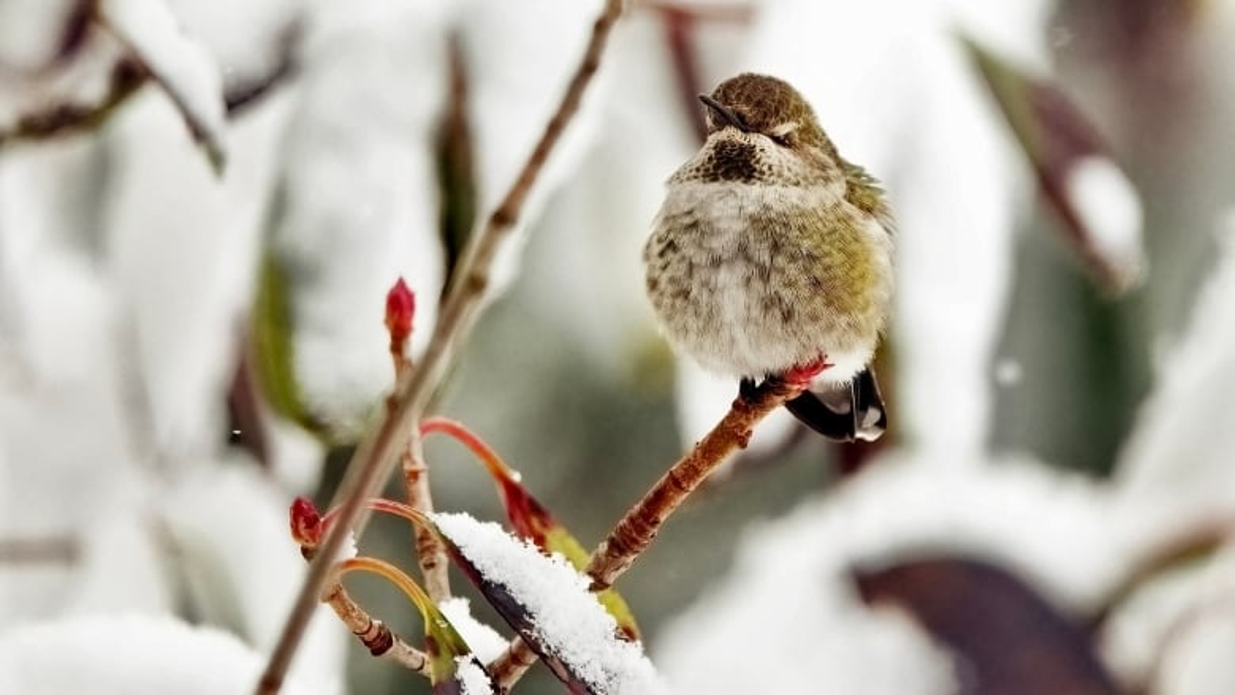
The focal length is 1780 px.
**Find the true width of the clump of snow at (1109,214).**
Approx. 0.7 inches.

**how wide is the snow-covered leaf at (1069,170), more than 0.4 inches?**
Yes.

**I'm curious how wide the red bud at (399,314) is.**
Approx. 0.2 inches.

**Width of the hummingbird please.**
Approx. 2.0 inches.

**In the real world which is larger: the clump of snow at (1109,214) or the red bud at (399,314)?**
The clump of snow.

